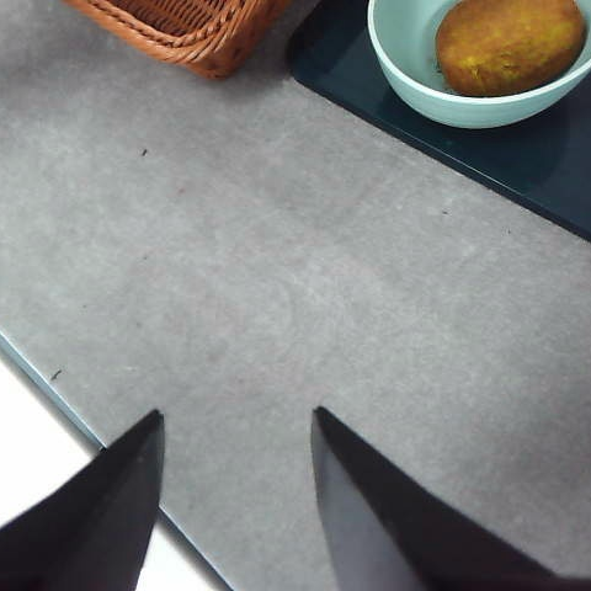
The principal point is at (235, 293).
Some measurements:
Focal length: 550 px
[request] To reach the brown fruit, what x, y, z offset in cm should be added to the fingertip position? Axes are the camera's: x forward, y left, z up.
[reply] (15.6, -13.2, 15.3)
